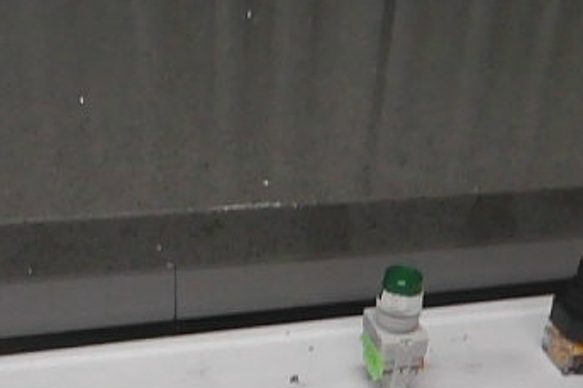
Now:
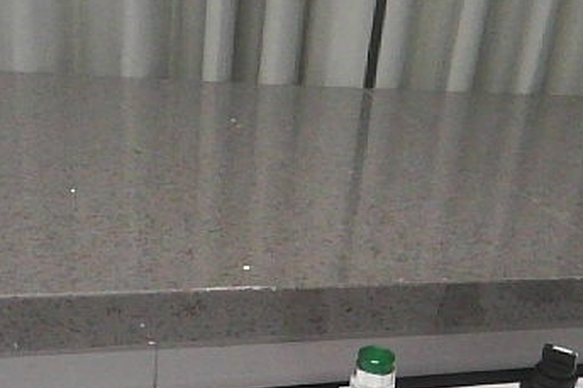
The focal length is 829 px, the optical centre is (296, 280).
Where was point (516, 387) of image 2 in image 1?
[549, 300]
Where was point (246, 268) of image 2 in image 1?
[266, 183]
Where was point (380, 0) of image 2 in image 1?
out of view
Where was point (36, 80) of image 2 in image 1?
out of view
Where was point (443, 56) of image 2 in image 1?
out of view
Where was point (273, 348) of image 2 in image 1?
[296, 266]
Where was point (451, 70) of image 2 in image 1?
out of view
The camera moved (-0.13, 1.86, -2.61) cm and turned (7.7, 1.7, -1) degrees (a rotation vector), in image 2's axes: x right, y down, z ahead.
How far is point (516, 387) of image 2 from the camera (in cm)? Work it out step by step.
In image 1: (549, 300)
Lens distortion: small
Corrected for the turn = (549, 300) rotated by (-7.7, -1.7, 1) degrees = (524, 416)
Parallax in y = 416 - 387 = 29 px
Pixels from centre = 416 - 280 = 136 px
Depth = (focal length * move down - pixels from centre * move ahead) / parallax = (829 * 1.86 - 136 * (-2.61)) / 29 = (1541.94 - (-354.96)) / 29 = 1896.9 / 29 = 65.4 cm
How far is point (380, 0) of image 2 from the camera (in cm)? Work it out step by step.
In image 1: out of view, so can't triangulate
Estimated depth ~ 117.1 cm
